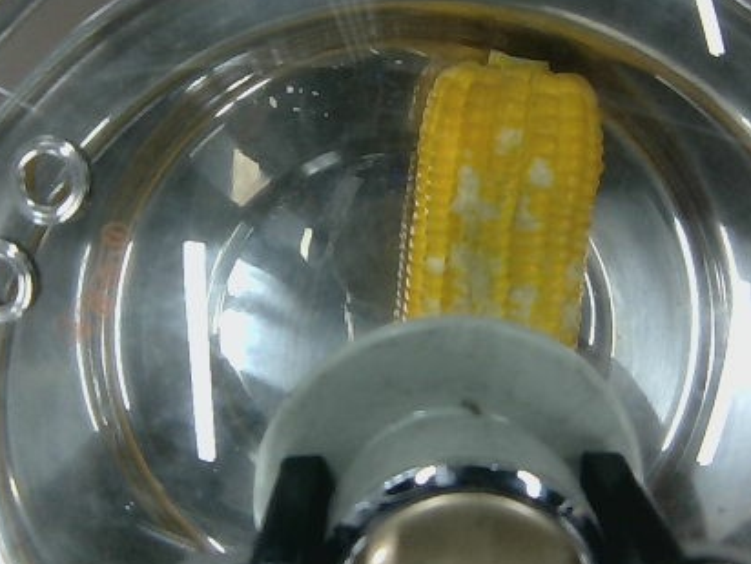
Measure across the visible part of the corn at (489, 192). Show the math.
Real span ~ 4.8 cm
Opposite edges: (414, 182), (591, 207)
Span in pixels = sqrt((591 - 414)**2 + (207 - 182)**2) = 179 px
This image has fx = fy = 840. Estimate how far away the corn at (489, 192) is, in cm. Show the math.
Depth = focal length * real span / span in pixels = 840 * 4.8 / 179 = 22.5 cm
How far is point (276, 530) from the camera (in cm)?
12.8
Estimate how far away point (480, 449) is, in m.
0.132
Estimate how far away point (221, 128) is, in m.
0.227
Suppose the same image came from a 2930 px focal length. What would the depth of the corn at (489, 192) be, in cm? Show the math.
Depth = focal length * real span / span in pixels = 2930 * 4.8 / 179 = 78.6 cm
